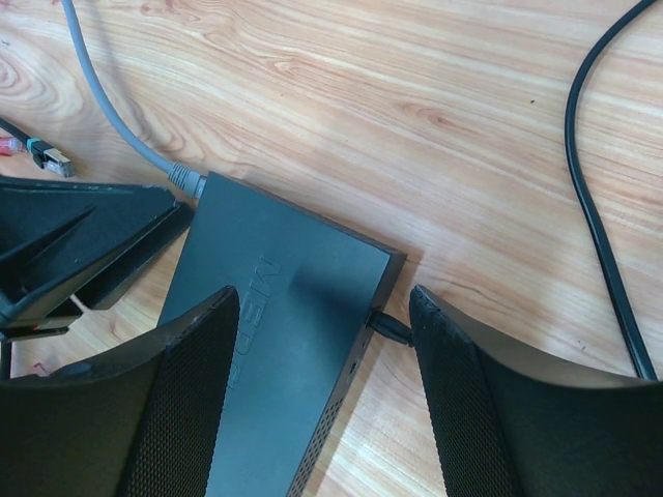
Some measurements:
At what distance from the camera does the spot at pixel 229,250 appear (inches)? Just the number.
7.3
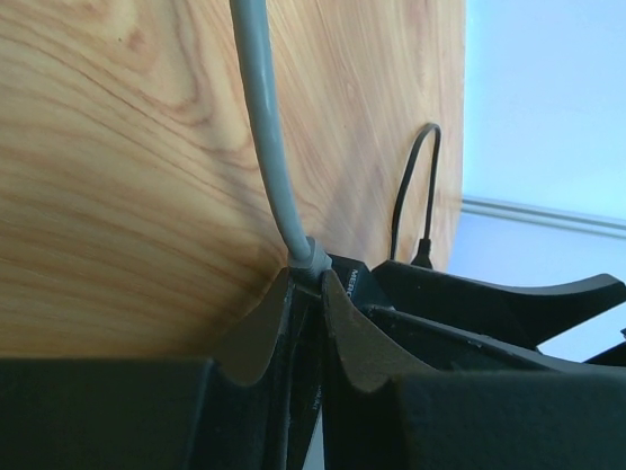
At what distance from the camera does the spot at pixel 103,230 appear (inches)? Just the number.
3.2
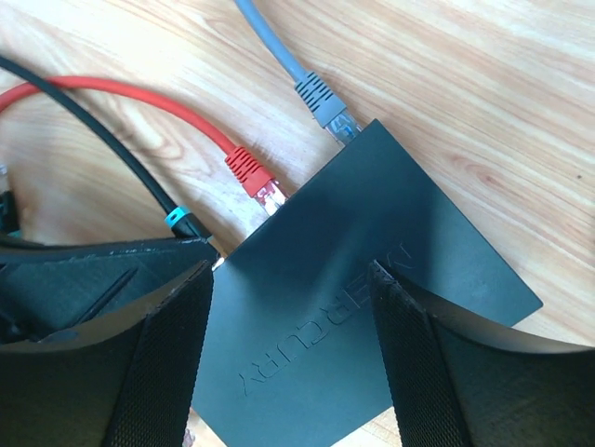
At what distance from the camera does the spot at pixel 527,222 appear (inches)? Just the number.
6.2
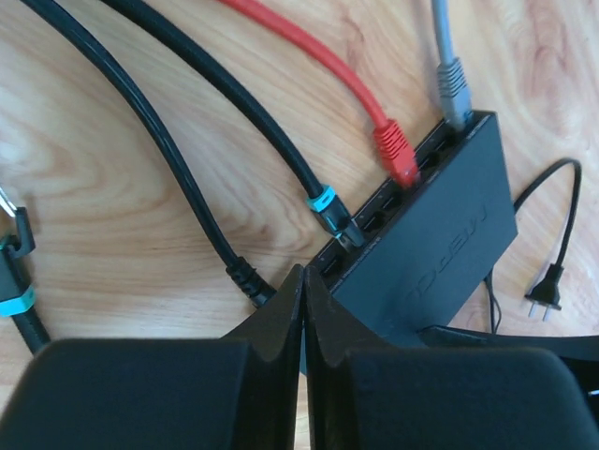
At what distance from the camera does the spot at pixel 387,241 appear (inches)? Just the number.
6.6
